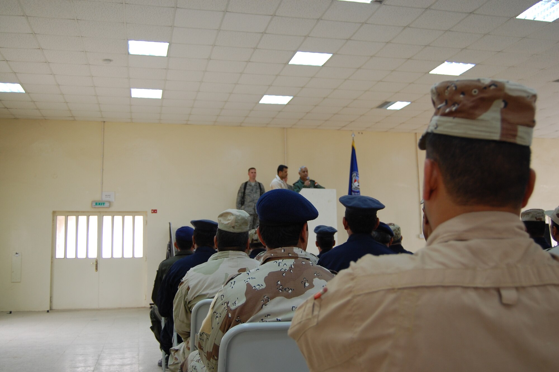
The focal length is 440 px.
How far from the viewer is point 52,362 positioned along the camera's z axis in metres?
4.50

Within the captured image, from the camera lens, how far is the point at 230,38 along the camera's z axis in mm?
5059

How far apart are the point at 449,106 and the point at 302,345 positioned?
0.48m

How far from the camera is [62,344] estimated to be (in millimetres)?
5266

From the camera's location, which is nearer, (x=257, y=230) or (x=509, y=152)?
(x=509, y=152)

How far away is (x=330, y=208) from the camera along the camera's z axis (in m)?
8.16

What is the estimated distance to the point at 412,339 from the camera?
67 centimetres

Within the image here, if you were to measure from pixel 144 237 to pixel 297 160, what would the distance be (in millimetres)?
3471

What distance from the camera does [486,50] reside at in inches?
219

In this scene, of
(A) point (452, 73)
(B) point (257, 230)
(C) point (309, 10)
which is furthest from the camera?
(A) point (452, 73)

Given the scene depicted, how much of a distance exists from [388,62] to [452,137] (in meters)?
5.50

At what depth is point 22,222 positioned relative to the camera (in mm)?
8000

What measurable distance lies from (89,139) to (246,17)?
507 centimetres

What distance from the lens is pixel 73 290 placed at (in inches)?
318

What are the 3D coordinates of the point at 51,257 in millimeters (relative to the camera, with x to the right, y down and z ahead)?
(-4233, 1323, 8102)

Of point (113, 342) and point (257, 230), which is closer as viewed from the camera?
point (257, 230)

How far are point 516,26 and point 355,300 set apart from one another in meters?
5.34

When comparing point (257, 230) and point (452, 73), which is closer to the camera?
point (257, 230)

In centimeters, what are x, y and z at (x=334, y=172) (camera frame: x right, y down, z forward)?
(118, -28, 942)

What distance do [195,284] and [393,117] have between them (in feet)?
22.6

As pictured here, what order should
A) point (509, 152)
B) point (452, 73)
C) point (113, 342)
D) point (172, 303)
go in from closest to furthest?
point (509, 152), point (172, 303), point (113, 342), point (452, 73)

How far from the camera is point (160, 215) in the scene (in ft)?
27.9

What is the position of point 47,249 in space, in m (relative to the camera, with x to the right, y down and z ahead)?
(-4.29, 1.18, 8.06)
